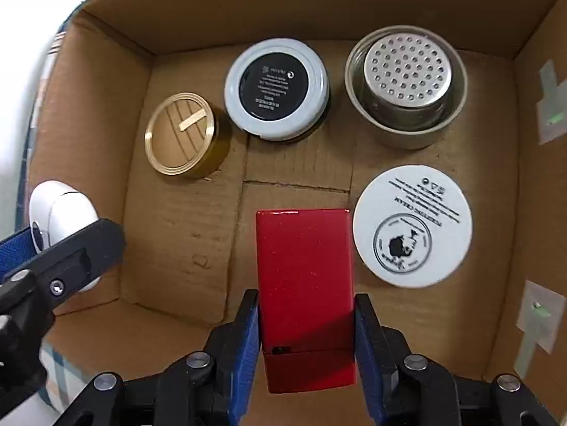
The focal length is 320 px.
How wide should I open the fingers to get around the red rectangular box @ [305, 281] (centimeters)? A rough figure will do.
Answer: 3
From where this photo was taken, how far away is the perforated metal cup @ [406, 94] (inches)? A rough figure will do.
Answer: 6
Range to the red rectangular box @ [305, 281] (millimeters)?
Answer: 107
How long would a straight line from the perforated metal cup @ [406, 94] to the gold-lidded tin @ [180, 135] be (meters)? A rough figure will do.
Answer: 0.15
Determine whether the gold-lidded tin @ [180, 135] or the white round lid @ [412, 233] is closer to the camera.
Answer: white round lid
